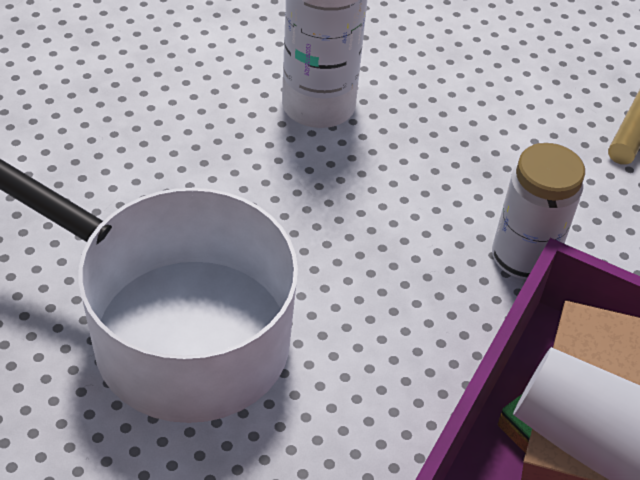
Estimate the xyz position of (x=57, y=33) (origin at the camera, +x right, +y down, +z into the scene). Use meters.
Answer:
(-0.278, -0.219, 1.187)

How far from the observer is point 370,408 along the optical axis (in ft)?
2.988

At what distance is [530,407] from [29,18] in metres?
0.713

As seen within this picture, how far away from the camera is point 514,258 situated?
0.984 metres

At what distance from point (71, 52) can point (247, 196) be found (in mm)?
272

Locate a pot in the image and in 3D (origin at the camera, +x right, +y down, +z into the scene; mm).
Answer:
(180, 296), at (-121, 49, 968)

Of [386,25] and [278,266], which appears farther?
[386,25]

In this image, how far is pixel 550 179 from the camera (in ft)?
3.013

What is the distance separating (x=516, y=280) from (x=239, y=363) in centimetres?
29.2

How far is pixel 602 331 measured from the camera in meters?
0.851

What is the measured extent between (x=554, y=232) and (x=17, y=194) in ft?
1.468

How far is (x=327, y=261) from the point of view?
1.007 meters

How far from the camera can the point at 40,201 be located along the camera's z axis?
2.951 ft

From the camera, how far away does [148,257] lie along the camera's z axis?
0.970 meters

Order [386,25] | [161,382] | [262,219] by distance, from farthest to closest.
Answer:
[386,25]
[262,219]
[161,382]

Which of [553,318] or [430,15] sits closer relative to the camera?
[553,318]

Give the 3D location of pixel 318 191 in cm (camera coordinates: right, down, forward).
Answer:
(-0.1, -4.6, 106.1)

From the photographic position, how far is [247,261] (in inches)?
38.32
